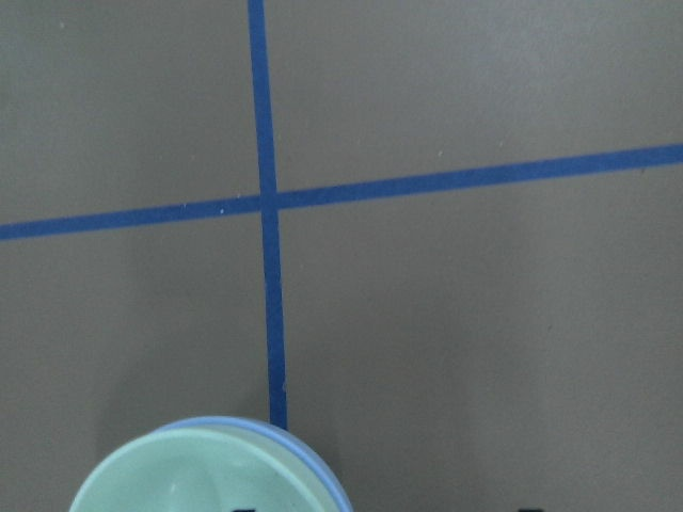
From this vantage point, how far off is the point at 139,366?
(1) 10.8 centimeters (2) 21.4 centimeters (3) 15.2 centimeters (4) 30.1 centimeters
4

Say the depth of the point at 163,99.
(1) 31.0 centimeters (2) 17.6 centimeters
1

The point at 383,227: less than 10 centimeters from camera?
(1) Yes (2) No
2

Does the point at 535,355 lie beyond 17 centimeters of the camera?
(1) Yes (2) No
1

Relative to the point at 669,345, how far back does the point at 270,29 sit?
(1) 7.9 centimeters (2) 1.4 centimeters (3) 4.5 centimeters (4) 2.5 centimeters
3

